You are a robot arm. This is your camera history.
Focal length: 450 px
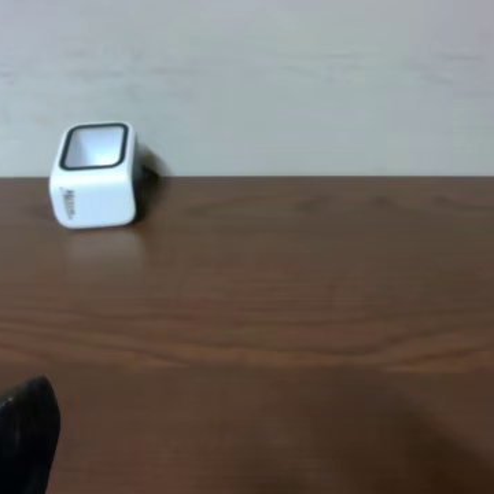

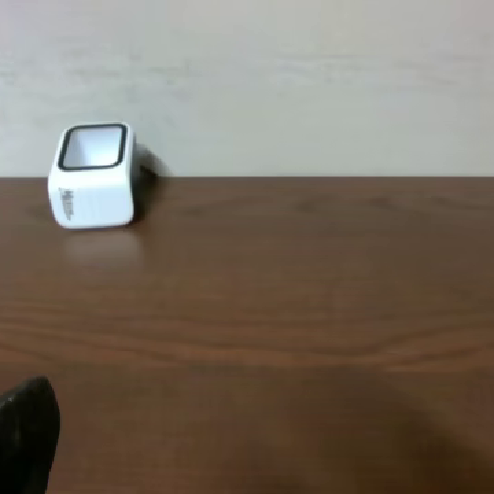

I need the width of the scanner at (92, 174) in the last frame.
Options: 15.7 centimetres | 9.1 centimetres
9.1 centimetres
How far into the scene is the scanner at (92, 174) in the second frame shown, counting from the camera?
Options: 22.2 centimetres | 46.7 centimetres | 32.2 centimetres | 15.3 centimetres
46.7 centimetres
